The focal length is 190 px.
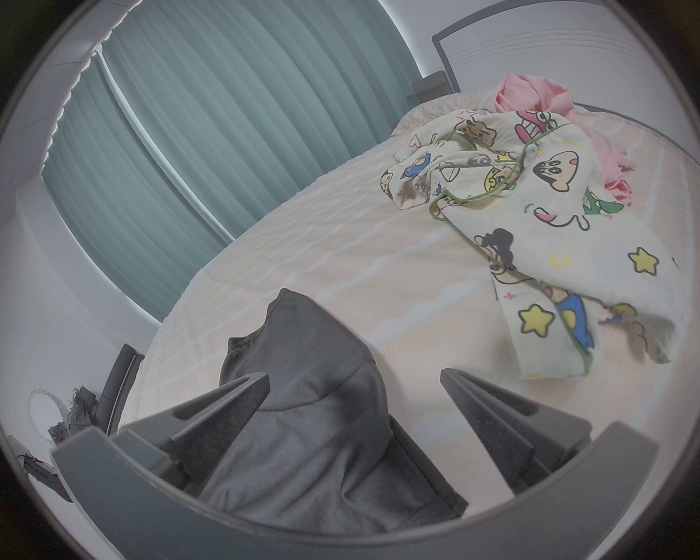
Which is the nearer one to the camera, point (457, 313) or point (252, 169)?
point (457, 313)

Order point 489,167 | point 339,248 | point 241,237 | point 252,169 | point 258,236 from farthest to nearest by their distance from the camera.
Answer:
point 252,169, point 241,237, point 258,236, point 339,248, point 489,167

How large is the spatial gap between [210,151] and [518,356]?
5.214 ft

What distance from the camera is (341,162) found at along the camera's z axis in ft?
3.803

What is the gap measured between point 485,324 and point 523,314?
2.6cm

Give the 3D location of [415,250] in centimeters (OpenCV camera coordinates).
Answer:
(6.9, -3.1, 19.2)

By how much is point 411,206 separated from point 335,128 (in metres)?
1.176

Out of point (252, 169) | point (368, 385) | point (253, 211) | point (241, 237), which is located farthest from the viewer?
point (253, 211)

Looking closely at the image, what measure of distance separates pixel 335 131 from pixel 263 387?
1391 mm

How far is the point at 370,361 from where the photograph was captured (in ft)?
0.398

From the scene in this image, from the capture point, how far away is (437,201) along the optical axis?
0.189 meters

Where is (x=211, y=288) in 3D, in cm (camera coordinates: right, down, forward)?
(-46.4, 2.6, 54.8)

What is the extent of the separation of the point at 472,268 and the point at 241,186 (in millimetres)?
1437

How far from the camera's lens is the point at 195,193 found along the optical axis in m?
1.050

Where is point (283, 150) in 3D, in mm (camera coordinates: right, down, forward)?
(-432, -839, 1039)

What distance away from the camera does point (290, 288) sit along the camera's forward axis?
0.883 ft

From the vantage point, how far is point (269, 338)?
196 millimetres

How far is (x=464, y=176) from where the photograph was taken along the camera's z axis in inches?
6.08

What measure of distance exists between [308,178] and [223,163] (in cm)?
59.7

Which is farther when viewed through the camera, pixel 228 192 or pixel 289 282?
pixel 228 192

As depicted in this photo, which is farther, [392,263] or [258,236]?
[258,236]

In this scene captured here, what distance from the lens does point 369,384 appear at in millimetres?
109

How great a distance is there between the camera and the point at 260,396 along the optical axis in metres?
0.079
